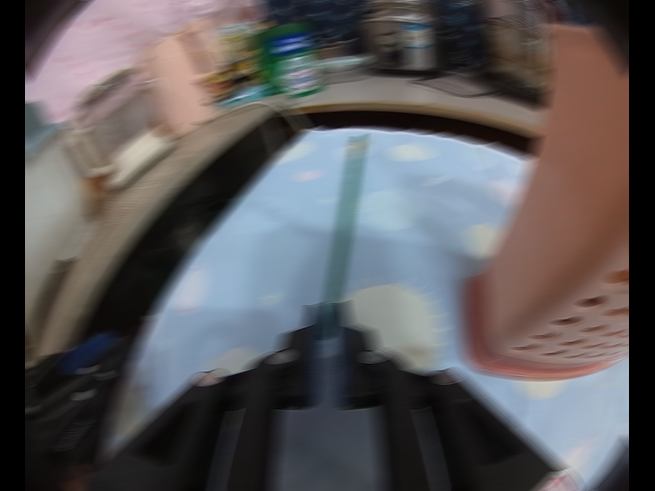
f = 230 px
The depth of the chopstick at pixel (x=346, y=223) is 6.6 inches.
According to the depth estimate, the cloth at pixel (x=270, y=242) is 6.6 inches from the camera.
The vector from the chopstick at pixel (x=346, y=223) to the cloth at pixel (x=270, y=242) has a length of 2.2 inches.
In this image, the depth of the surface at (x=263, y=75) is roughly 15.3 inches.
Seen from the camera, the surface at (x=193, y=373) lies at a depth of 4.4 inches.
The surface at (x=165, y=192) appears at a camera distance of 8.2 inches.
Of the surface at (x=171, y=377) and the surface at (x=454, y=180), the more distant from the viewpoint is the surface at (x=454, y=180).
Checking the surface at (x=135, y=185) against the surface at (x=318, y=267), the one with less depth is the surface at (x=318, y=267).
